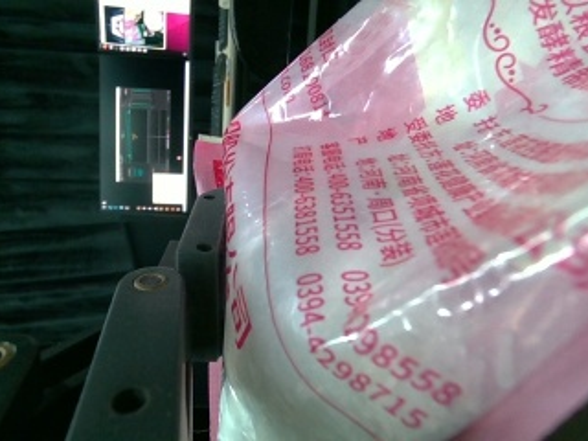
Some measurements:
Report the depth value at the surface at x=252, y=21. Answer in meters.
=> 1.129m
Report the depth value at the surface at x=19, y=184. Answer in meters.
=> 1.728m
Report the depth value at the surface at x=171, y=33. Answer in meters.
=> 1.580m
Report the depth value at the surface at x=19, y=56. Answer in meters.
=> 1.638m
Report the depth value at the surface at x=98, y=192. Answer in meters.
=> 1.793m
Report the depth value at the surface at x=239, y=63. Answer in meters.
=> 1.142m
